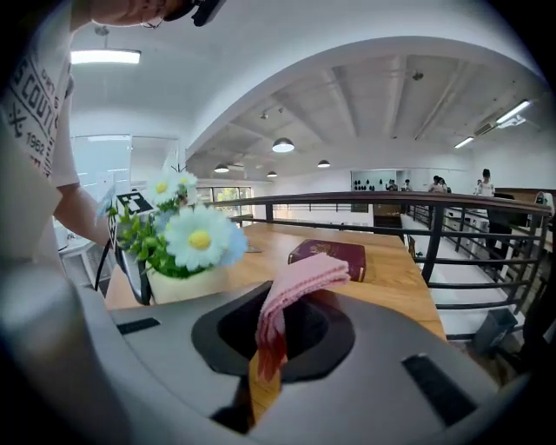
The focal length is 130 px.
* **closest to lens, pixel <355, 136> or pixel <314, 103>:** Pixel <314, 103>.
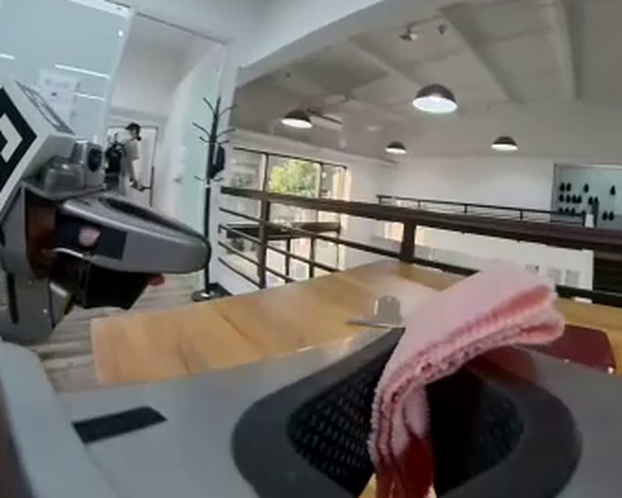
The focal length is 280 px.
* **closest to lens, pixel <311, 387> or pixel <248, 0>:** Pixel <311, 387>.
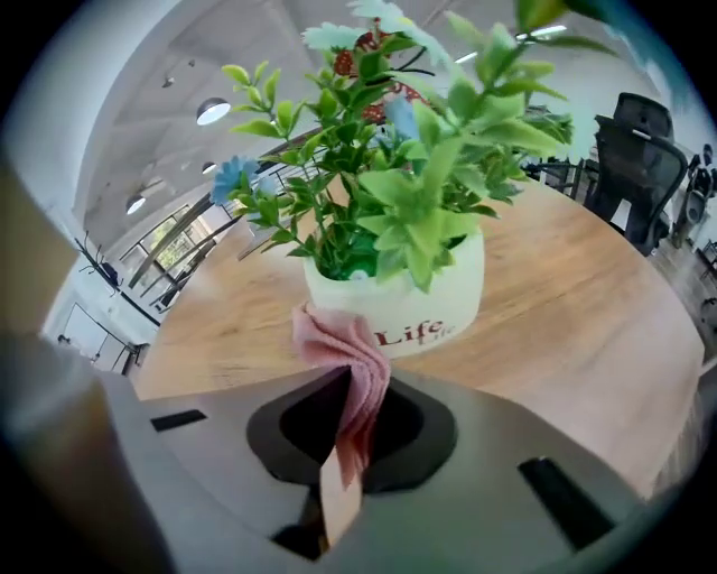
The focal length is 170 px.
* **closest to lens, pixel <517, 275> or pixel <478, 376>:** Pixel <478, 376>.
